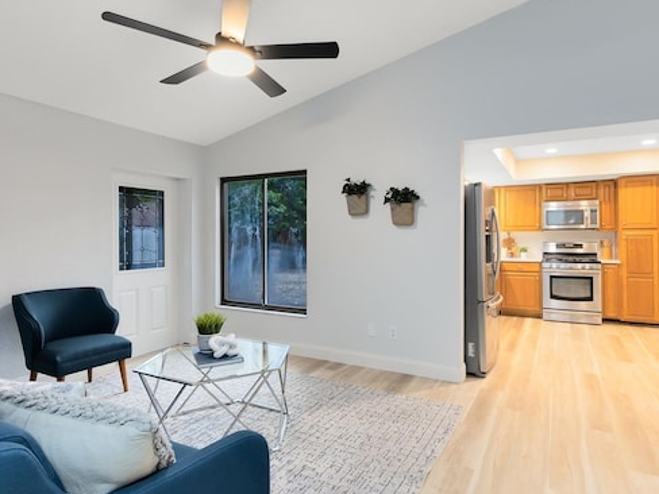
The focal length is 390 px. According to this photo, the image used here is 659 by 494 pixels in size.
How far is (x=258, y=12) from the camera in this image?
2.82 m

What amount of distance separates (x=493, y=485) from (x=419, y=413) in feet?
2.84

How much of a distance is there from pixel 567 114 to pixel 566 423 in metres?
2.30

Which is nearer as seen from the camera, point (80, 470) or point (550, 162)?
point (80, 470)

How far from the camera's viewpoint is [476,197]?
359cm

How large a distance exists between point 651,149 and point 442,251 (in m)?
3.85

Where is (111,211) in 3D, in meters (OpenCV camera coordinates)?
(-2.18, -0.36, 4.11)

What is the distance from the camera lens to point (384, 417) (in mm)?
2858

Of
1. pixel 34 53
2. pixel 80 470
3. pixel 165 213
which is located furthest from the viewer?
pixel 165 213

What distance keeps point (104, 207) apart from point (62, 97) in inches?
41.0

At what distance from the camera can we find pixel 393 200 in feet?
12.0

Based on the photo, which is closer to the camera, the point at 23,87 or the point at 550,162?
the point at 23,87

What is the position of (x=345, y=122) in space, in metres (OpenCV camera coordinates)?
(0.17, -1.29, 4.03)

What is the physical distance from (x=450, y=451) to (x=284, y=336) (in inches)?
98.2

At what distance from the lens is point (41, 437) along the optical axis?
114 centimetres

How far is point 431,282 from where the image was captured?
358cm

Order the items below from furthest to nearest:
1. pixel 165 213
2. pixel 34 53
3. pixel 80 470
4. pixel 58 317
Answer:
pixel 165 213
pixel 58 317
pixel 34 53
pixel 80 470

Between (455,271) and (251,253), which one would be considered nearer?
(455,271)

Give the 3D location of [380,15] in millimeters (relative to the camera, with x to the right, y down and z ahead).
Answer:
(405, -1815, 3015)

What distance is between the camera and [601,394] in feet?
10.2

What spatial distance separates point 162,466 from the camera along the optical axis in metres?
1.26

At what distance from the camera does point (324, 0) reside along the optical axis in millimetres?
2771

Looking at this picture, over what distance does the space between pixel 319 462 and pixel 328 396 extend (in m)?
0.94
